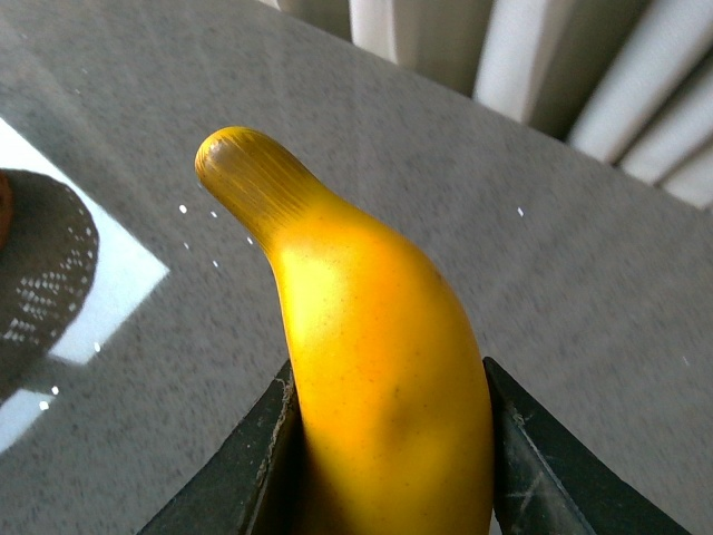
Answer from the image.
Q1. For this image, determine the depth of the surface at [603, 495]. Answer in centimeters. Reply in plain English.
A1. From where the picture was taken, the surface at [603, 495] is about 6.2 cm away.

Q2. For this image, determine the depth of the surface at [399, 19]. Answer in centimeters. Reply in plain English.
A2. From where the picture was taken, the surface at [399, 19] is about 38.5 cm away.

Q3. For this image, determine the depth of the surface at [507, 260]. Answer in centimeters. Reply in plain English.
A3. From where the picture was taken, the surface at [507, 260] is about 33.7 cm away.

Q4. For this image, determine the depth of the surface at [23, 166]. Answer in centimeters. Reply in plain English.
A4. From where the picture was taken, the surface at [23, 166] is about 39.2 cm away.

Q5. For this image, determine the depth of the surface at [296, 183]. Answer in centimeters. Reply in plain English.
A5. From where the picture was taken, the surface at [296, 183] is about 9.6 cm away.

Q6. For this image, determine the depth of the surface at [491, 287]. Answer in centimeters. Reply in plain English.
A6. From where the picture was taken, the surface at [491, 287] is about 33.0 cm away.

